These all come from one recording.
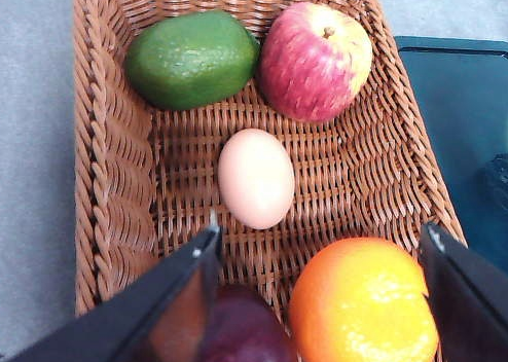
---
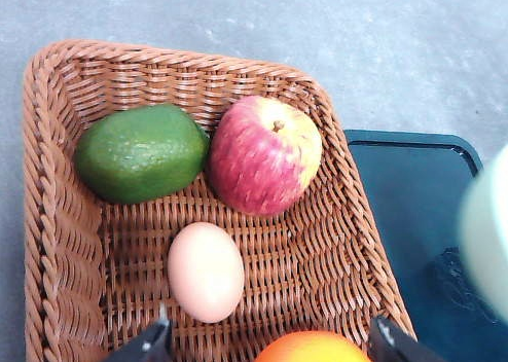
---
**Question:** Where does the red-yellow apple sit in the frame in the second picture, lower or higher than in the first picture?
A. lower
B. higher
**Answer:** A

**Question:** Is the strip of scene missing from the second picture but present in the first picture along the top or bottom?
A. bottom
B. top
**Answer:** A

